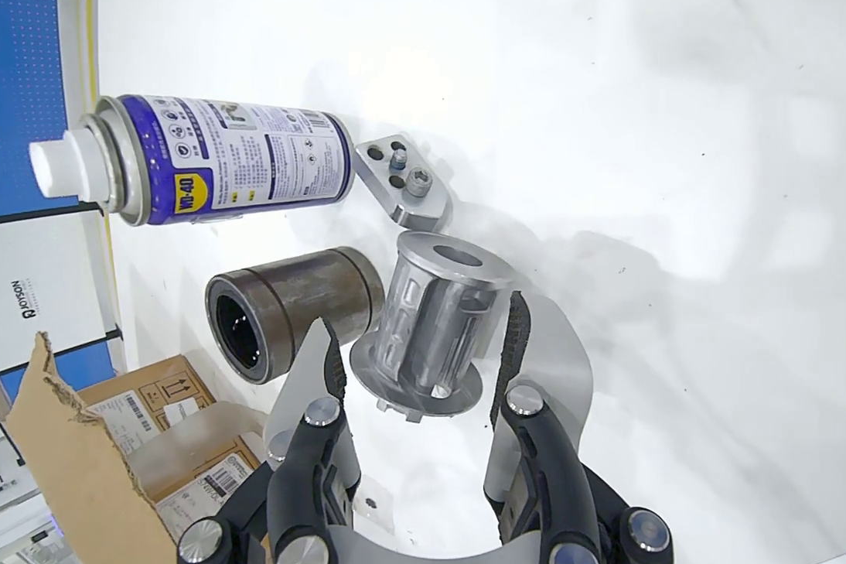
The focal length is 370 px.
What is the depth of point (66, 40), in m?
1.851
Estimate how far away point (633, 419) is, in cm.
14.4
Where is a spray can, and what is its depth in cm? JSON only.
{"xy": [154, 161], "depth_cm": 11.4}
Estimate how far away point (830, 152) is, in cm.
8.8
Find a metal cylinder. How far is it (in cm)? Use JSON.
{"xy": [264, 308], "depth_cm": 14.9}
